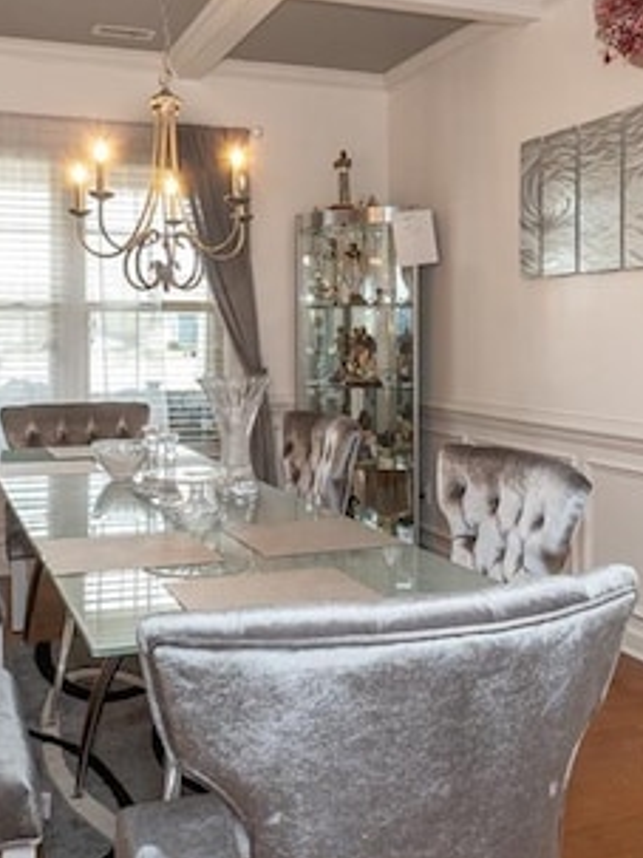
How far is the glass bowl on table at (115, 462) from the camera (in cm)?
331.1
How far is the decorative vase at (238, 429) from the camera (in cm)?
296.7
